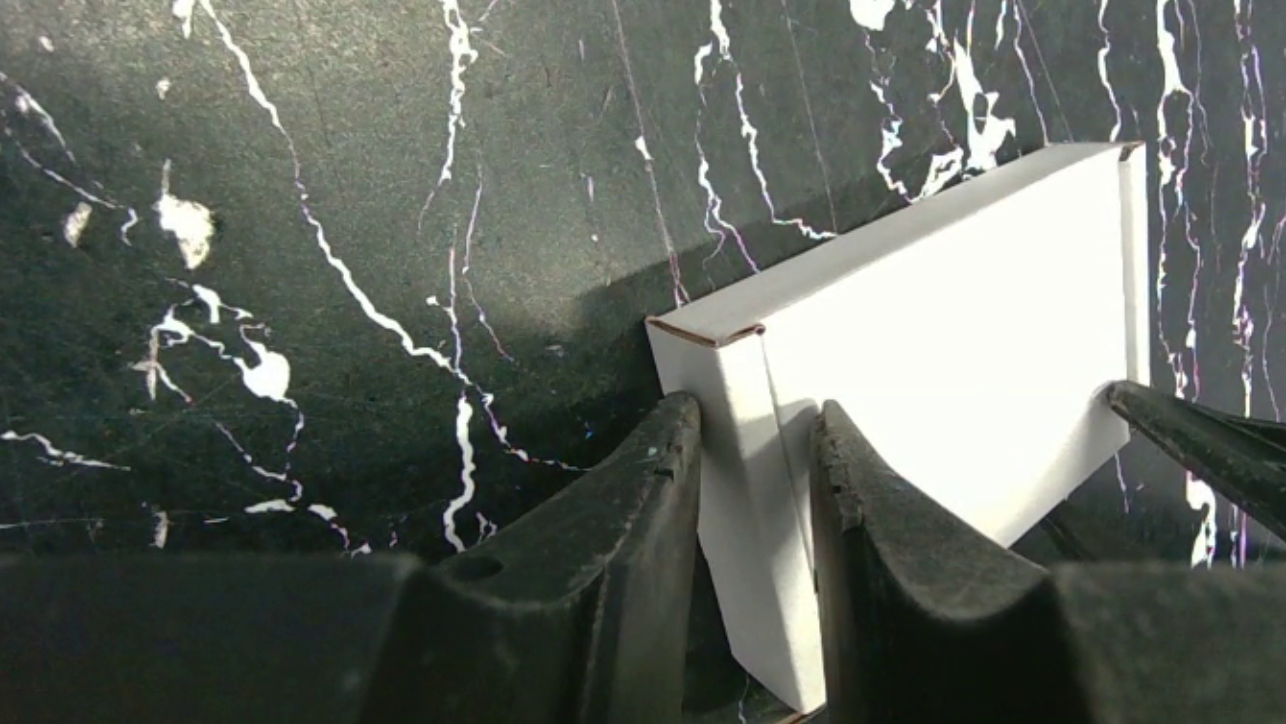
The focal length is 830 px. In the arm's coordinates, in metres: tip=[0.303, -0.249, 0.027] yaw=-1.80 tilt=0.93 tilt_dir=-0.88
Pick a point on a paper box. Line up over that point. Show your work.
Paper box: at (943, 323)
Spot straight below the gripper: (749, 408)
Offset right in the picture ≈ 0.044 m
Offset up in the picture ≈ 0.011 m
Picture right, in the arm's axes = (cos(yaw), sin(yaw)) = (cos(-1.80), sin(-1.80)) = (-0.227, -0.974)
Picture up, in the arm's axes = (-sin(yaw), cos(yaw)) = (0.974, -0.227)
Move = offset right · picture right + offset up · picture up = 0.044 · (-0.227, -0.974) + 0.011 · (0.974, -0.227) = (0.001, -0.045) m
Target = tip + move = (0.303, -0.249) + (0.001, -0.045) = (0.304, -0.294) m
Distance to move = √(0.001² + (-0.045)²) = 0.045 m
Lined up already (within 0.02 m)? 0.045 ≥ 0.02, so no
